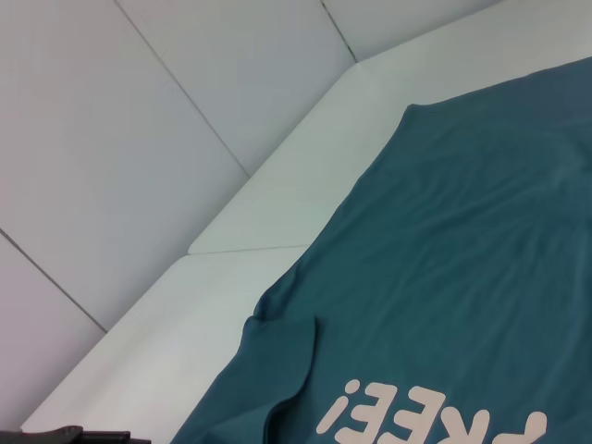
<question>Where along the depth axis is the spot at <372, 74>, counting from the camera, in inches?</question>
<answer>42.2in</answer>
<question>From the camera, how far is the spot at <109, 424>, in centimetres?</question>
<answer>64.2cm</answer>
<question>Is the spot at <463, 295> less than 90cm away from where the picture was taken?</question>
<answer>yes</answer>
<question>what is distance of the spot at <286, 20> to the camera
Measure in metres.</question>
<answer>1.107m</answer>
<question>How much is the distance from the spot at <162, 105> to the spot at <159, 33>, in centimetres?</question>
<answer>12.0cm</answer>
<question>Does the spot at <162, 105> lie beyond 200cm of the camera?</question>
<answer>no</answer>
